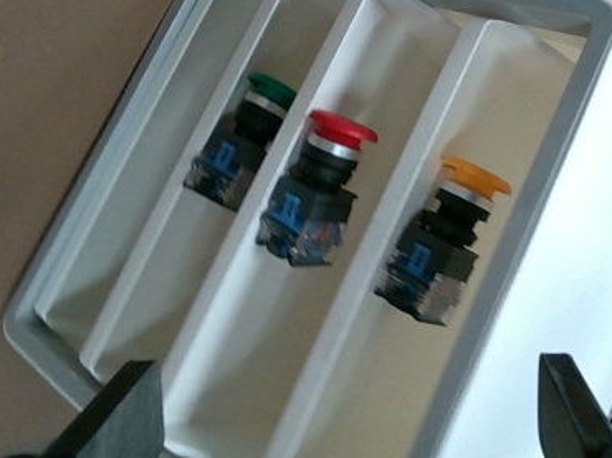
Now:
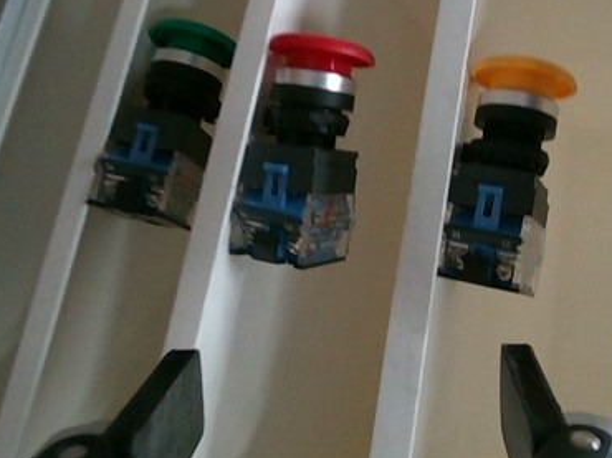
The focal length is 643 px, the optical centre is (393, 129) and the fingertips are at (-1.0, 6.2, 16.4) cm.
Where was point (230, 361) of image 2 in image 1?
[242, 308]
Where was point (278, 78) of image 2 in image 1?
[310, 139]
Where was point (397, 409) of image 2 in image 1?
[316, 369]
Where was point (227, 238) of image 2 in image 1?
[255, 233]
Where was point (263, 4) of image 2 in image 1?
[314, 82]
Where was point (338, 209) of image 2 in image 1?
[329, 232]
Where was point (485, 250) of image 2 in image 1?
[409, 287]
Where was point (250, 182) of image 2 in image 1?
[278, 201]
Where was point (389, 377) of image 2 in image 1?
[318, 348]
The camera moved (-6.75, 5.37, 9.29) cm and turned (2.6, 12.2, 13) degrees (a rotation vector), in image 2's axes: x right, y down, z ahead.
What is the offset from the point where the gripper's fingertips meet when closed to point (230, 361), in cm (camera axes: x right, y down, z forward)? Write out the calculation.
In image 1: (242, 308)
Lens distortion: small
Corrected for the turn = (242, 308) rotated by (-2.6, -12.2, -13) degrees = (138, 402)
Shift in x = 138 − 230 = -92 px
Pixels from centre = 138 − 393 = -255 px
Depth = (focal length × move right − pixels from centre × move ahead) ÷ shift = (643 × (-6.75) − (-255) × 9.29) ÷ (-92) = (-4340.25 − (-2368.95)) ÷ (-92) = -1971.3 ÷ (-92) = 21.4 cm
Right of the camera = (x − centre x) × depth ÷ focal length = (230 − 393) × 21.4 ÷ 643 = -5.4 cm
Down from the camera = (y − centre y) × depth ÷ focal length = (361 − 129) × 21.4 ÷ 643 = 7.7 cm
From the fingertips = (right, down, depth) − fingertips = (-5.4, 7.7, 21.4) − (-1.0, 6.2, 16.4) = (-4.4, 1.5, 5.0) cm
Is that point where the fingertips would close? no
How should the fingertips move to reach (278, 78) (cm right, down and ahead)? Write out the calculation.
In image 1: (310, 139)
Lens distortion: small
Corrected for the turn = (310, 139) rotated by (-2.6, -12.2, -13) degrees = (174, 205)
Shift in y = 205 − 78 = 127 px
Pixels from centre = 205 − 129 = 76 px
Depth = (focal length × move down − pixels from centre × move ahead) ÷ shift = (643 × 5.37 − 76 × 9.29) ÷ 127 = (3452.91 − 706.04) ÷ 127 = 2746.87 ÷ 127 = 21.6 cm
Right of the camera = (x − centre x) × depth ÷ focal length = (278 − 393) × 21.6 ÷ 643 = -3.9 cm
Down from the camera = (y − centre y) × depth ÷ focal length = (78 − 129) × 21.6 ÷ 643 = -1.7 cm
From the fingertips = (right, down, depth) − fingertips = (-3.9, -1.7, 21.6) − (-1.0, 6.2, 16.4) = (-2.9, -7.9, 5.2) cm
Is that point where the fingertips would close? no
